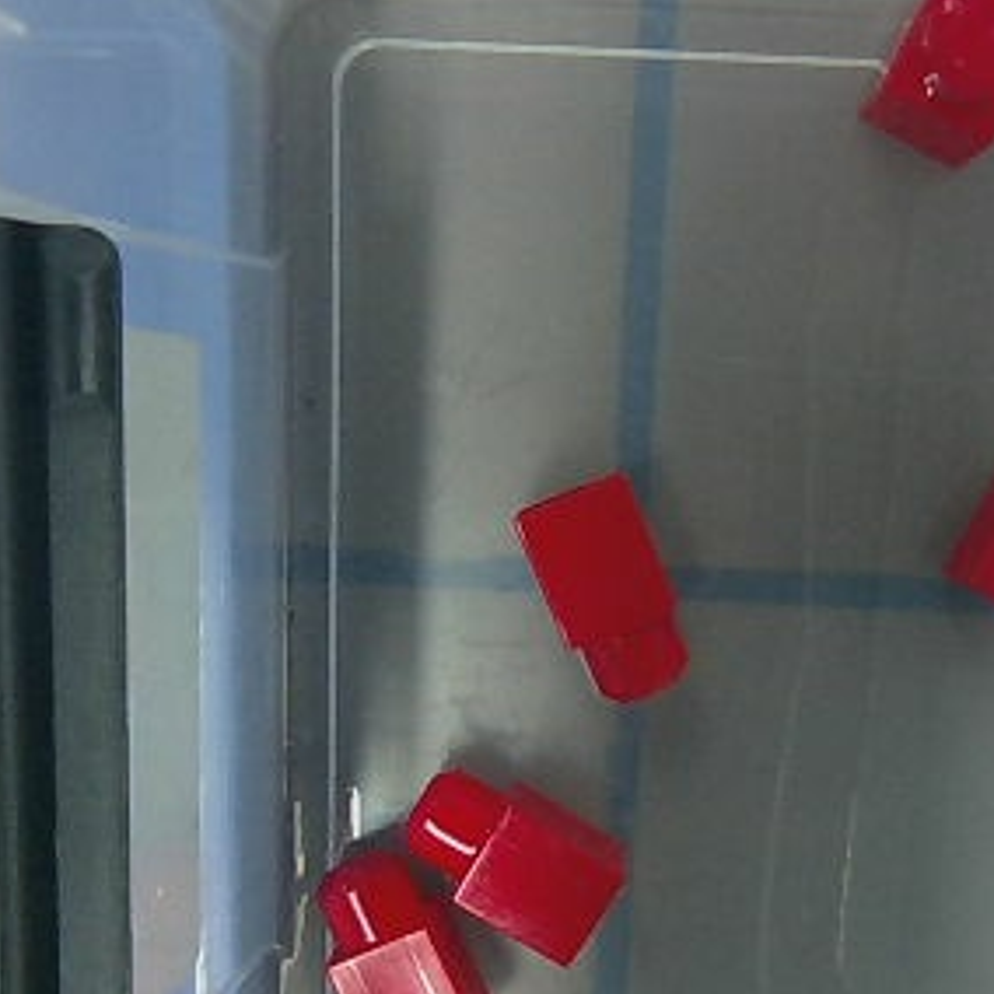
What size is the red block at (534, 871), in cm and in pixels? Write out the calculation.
Physical size: about 5.6 cm
Endpoints: (421, 803), (604, 913)
Size in pixels = sqrt((604 - 421)^2 + (913 - 803)^2) = 214 px
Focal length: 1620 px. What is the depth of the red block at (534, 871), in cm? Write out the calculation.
Depth = focal length * physical size / size in pixels = 1620 * 5.6 / 214 = 42.4 cm
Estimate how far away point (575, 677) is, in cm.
43.9
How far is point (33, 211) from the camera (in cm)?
25.7
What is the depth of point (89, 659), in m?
0.25
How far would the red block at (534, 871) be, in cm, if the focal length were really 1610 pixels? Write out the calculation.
Depth = focal length * physical size / size in pixels = 1610 * 5.6 / 214 = 42.1 cm
